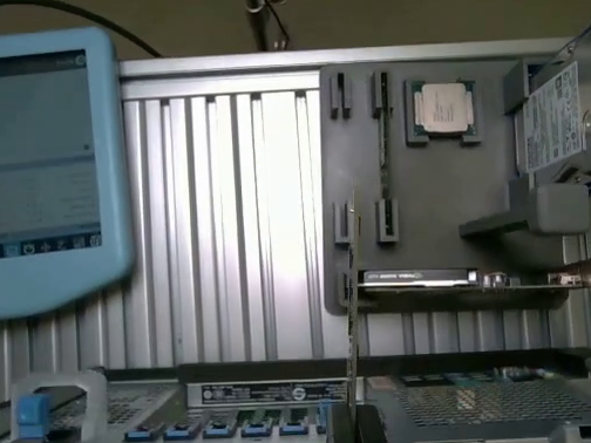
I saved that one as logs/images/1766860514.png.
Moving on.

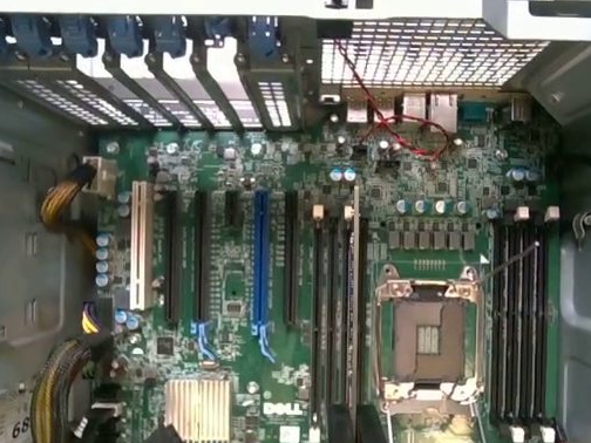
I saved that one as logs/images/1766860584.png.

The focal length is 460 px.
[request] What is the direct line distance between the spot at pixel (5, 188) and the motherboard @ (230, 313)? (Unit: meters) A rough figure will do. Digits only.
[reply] 0.15
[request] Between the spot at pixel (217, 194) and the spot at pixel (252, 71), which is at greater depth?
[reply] spot at pixel (217, 194)
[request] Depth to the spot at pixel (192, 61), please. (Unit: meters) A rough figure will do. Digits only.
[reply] 0.22
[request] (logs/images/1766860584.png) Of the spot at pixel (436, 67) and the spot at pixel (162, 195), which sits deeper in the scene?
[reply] spot at pixel (162, 195)
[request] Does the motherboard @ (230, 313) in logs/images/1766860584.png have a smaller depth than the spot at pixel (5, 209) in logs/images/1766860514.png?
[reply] Yes
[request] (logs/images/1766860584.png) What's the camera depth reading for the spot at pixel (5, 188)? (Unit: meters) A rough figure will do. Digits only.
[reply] 0.25
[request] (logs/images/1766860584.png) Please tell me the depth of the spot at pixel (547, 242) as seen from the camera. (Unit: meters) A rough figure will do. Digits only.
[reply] 0.31
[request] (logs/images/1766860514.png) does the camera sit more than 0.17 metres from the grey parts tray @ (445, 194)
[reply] Yes
